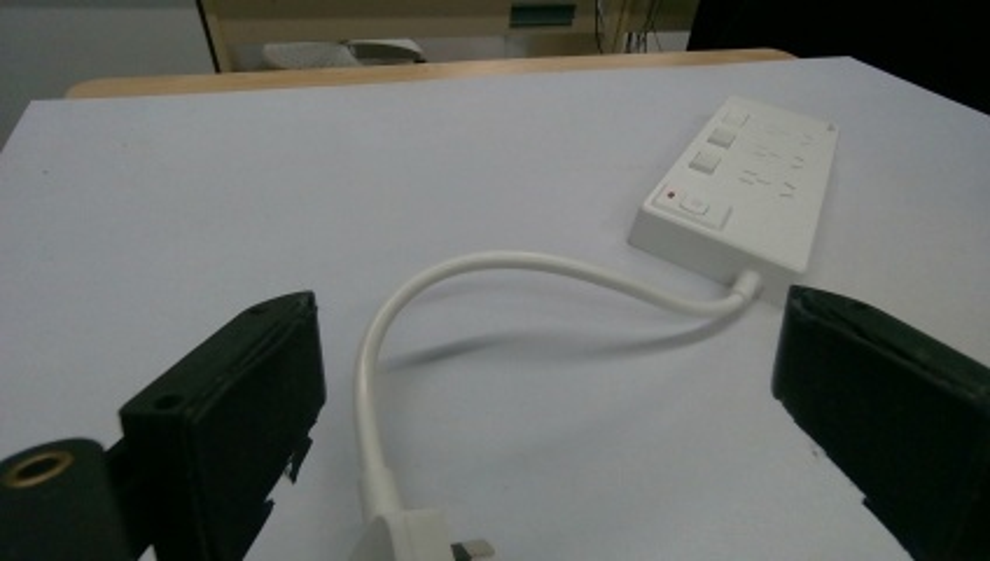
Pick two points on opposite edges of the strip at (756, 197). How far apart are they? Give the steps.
Physical size ≈ 8.5 cm
Endpoints: (668, 170), (818, 216)
Apparent size = sqrt((818 - 668)^2 + (216 - 170)^2) = 157 px
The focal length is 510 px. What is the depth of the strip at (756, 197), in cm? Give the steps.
Distance from the camera = focal length * physical size / apparent size = 510 * 8.5 / 157 = 27.6 cm
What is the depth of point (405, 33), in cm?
144.8
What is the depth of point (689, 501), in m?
0.175
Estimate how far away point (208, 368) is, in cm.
6.7
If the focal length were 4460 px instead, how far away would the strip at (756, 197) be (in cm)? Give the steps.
Distance from the camera = focal length * physical size / apparent size = 4460 * 8.5 / 157 = 241.5 cm
